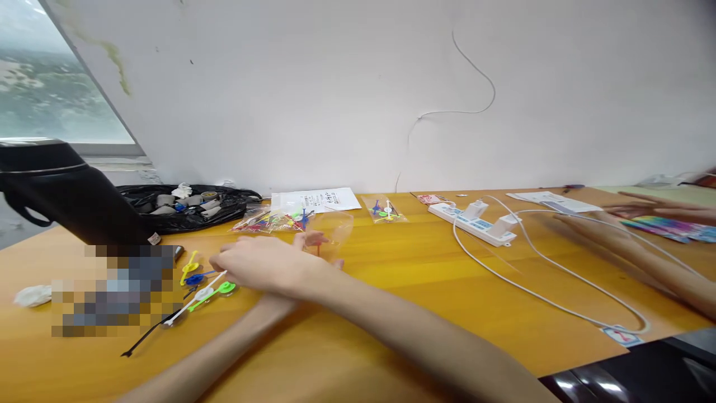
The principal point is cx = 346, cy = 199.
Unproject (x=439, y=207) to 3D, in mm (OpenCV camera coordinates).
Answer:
(297, 33, 562)

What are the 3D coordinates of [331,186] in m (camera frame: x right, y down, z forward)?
(-0.053, -0.064, 0.673)

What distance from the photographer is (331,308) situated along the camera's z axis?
0.166m

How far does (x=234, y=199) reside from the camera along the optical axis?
0.518 meters

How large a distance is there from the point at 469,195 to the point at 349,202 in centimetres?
52.0

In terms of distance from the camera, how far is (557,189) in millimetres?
844

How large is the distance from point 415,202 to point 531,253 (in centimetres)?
32.7

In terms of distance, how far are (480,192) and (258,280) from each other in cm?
89.3

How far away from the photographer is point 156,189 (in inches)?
20.09

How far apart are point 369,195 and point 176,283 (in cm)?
51.2

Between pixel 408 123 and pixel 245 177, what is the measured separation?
576 mm

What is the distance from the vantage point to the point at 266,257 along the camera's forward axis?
19.7 centimetres

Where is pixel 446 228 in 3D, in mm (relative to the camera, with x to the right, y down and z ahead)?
(271, 104, 474)

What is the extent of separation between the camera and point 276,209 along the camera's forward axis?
51.4 cm

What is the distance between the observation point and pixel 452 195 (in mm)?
743

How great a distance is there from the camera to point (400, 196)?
68.4 cm

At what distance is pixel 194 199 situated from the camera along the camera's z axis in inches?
20.65
